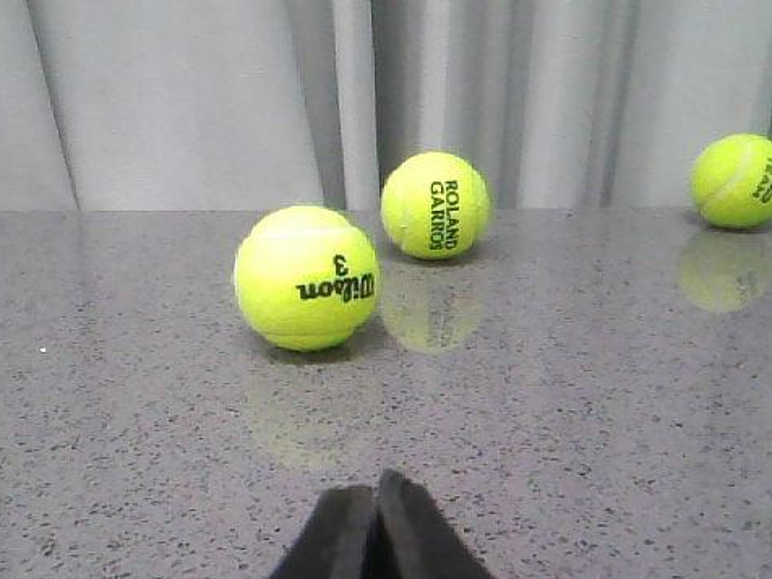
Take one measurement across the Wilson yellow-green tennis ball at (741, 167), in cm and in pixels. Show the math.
Real size ~ 6.4 cm
Edges: (741, 133), (741, 227)
Size in the image = 227 - 133 = 94 px
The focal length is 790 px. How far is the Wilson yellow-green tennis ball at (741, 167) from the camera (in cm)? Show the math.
Depth = focal length * real size / size in the image = 790 * 6.4 / 94 = 53.8 cm
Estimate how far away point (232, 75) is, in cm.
60.0
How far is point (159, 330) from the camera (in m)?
0.412
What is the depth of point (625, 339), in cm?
39.5
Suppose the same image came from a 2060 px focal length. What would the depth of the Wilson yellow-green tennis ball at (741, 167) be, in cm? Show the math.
Depth = focal length * real size / size in the image = 2060 * 6.4 / 94 = 140.3 cm
